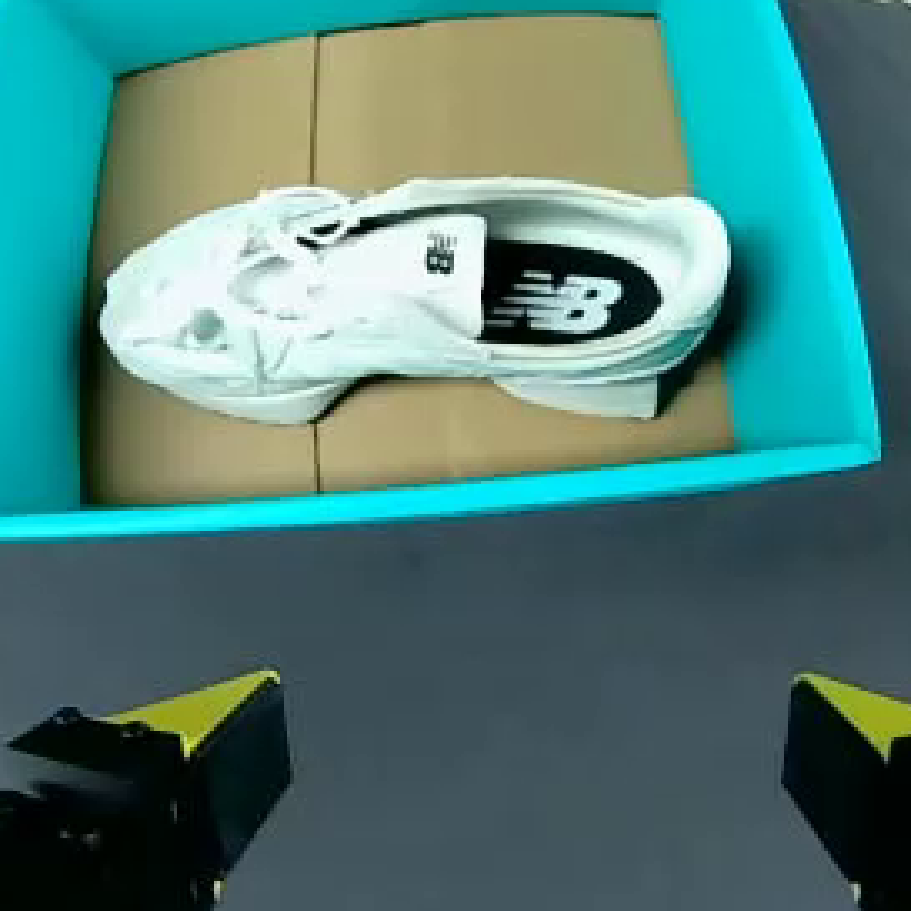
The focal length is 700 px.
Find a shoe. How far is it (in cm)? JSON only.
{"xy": [555, 291], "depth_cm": 30.4}
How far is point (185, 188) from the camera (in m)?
0.35
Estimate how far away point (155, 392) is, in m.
0.34
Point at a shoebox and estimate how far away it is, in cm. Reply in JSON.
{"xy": [528, 8], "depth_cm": 36.7}
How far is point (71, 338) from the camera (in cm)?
32.9
